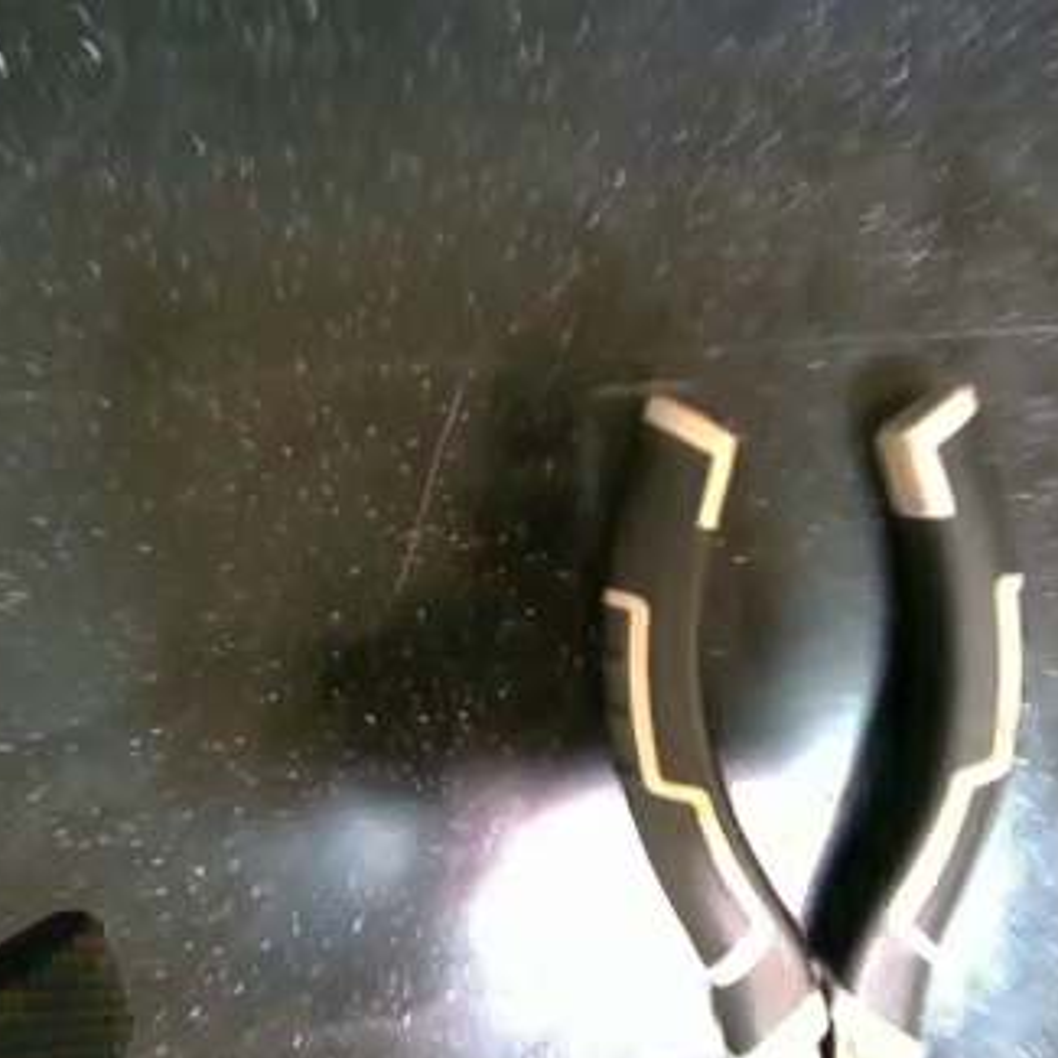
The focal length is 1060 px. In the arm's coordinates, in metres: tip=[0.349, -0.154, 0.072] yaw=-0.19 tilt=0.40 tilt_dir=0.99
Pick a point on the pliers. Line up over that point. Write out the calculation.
Pliers: at (665, 717)
Going straight down, the gripper lands at: (566, 788)
Error right in the picture ≈ 0.011 m
Error up in the picture ≈ 0.014 m
Picture right, in the arm's axes = (cos(yaw), sin(yaw)) = (cos(-0.19), sin(-0.19)) = (0.982, -0.189)
Picture up, in the arm's axes = (-sin(yaw), cos(yaw)) = (0.189, 0.982)
Move = error right × picture right + error up × picture up = 0.011 × (0.982, -0.189) + 0.014 × (0.189, 0.982) = (0.013, 0.012) m
New position = tip + move = (0.349, -0.154) + (0.013, 0.012) = (0.362, -0.142) m
Length of the move = √(0.013² + 0.012²) = 0.018 m
Lined up already (within 0.02 m)? 0.018 < 0.02, so yes
